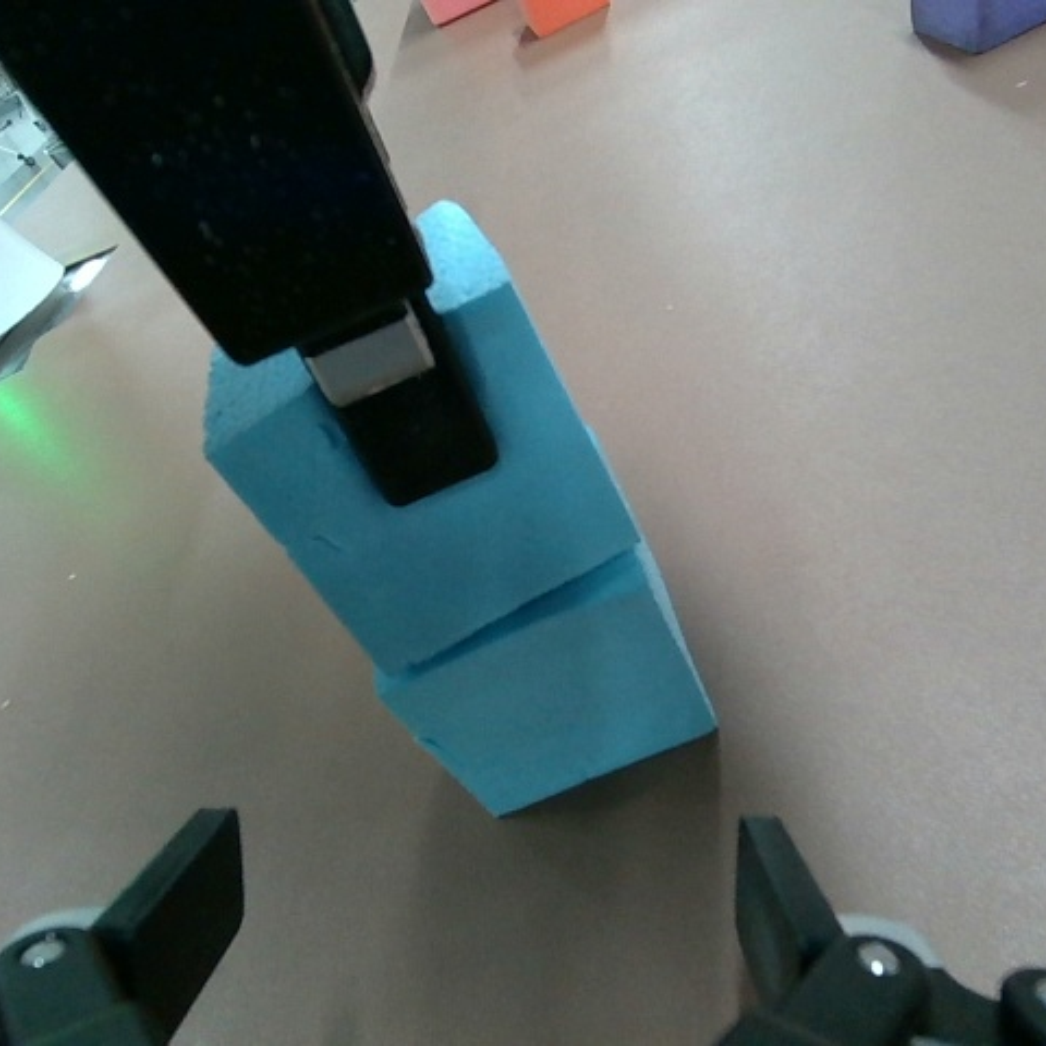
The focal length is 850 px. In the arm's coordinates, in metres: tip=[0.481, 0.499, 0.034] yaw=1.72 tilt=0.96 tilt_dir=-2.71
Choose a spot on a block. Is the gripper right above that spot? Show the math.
Block: pixel (574, 687)
Going straight down, the gripper lands at: (576, 910)
Gap right in the image: about 0.015 m
Gap up in the image: about 0.034 m
Image right, in the arm's axes = (cos(yaw), sin(yaw)) = (cos(1.72), sin(1.72)) = (-0.149, 0.989)
Image up, in the arm's axes = (-sin(yaw), cos(yaw)) = (-0.989, -0.149)
Move = gap right * image right + gap up * image up = 0.015 * (-0.149, 0.989) + 0.034 * (-0.989, -0.149) = (-0.036, 0.010) m
New position = tip + move = (0.481, 0.499) + (-0.036, 0.010) = (0.445, 0.509) m
Distance to move = sqrt((-0.036)^2 + 0.010^2) = 0.037 m
Lined up (within 0.02 m)? 0.037 >= 0.02, so no
